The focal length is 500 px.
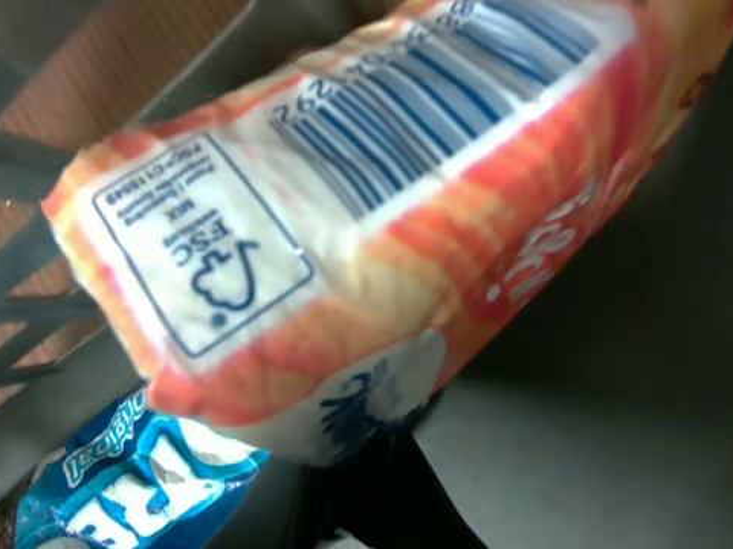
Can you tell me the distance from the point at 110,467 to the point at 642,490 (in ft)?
0.362

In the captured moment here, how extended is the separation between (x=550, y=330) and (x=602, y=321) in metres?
0.010

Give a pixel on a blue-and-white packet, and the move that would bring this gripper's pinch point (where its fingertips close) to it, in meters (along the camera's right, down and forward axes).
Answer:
(121, 481), offset (-0.044, 0.009, 0.004)

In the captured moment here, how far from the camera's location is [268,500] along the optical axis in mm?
63

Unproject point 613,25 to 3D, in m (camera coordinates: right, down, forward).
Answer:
(0.021, -0.021, 0.043)

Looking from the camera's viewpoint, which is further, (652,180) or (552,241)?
(652,180)

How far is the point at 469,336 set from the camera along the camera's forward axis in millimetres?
68

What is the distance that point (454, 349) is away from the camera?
6.7 centimetres

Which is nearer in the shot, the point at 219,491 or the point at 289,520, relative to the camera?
the point at 289,520

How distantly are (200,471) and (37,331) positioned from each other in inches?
1.64

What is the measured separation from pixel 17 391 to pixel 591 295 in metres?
0.135

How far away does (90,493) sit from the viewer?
3.93 inches

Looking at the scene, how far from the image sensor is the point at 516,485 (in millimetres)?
110

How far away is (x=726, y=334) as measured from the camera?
0.098m

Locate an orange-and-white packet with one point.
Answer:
(365, 199)

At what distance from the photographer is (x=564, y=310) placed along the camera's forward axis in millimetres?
104

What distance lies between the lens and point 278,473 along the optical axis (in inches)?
2.74

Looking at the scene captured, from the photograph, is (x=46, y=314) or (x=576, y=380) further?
(x=576, y=380)

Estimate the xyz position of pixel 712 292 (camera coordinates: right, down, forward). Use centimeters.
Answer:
(6.6, 0.3, 9.8)
